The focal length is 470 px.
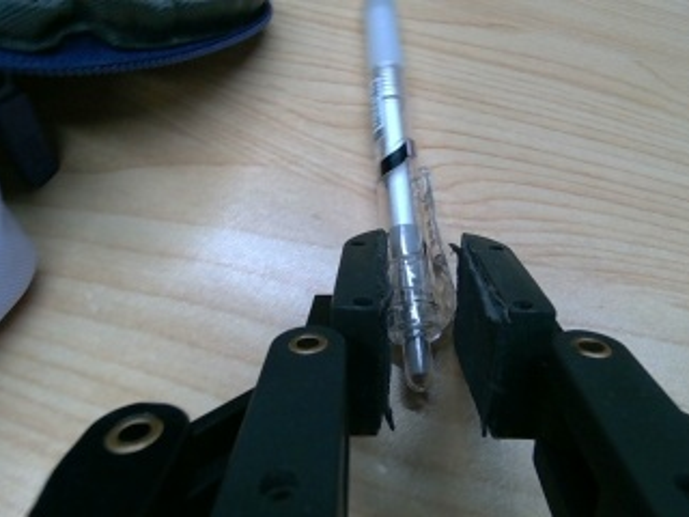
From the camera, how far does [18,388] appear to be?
0.105 metres

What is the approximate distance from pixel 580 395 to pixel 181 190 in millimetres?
111

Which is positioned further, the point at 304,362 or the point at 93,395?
the point at 93,395

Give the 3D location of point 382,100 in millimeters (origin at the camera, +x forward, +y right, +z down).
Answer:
(132, 11, -45)

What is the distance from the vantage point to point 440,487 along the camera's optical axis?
3.65 inches

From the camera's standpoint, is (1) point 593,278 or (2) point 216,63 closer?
(1) point 593,278

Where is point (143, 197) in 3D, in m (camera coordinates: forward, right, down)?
(0.130, -0.054, -0.016)

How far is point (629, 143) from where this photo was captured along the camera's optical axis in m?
0.138

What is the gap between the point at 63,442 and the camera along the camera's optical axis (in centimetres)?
10.0

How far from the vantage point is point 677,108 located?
0.146 metres

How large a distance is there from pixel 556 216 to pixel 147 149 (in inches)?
4.61

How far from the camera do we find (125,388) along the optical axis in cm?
10.5

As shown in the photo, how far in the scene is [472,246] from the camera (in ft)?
0.284

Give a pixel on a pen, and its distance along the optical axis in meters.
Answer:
(403, 205), 0.102 meters

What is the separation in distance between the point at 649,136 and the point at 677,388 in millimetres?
81

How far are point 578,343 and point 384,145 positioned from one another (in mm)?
73

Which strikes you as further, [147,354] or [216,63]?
[216,63]

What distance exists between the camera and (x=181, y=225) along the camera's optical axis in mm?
126
